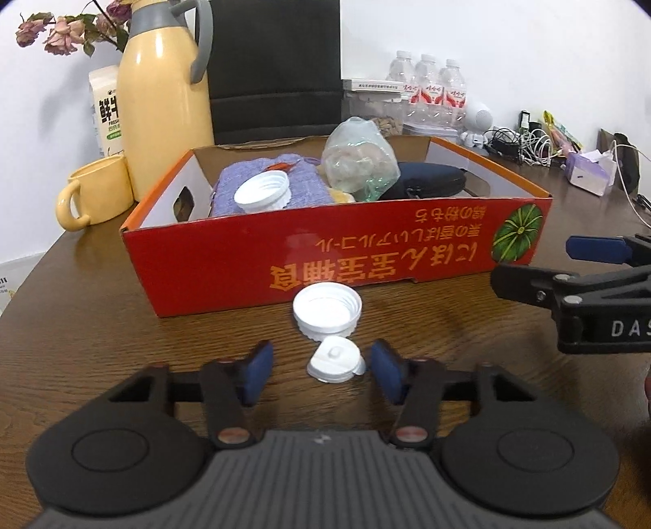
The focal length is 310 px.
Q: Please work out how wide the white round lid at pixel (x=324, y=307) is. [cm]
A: 4.0 cm wide.
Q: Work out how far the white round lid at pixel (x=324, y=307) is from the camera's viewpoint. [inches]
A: About 7.1 in from the camera.
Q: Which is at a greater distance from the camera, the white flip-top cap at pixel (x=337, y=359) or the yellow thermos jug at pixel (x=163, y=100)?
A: That's the yellow thermos jug.
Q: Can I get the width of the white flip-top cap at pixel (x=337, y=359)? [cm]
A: Close to 2.7 cm.
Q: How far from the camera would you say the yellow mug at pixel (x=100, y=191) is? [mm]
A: Close to 317 mm.
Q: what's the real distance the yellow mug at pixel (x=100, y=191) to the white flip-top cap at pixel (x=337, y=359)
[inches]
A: ~14.9 in
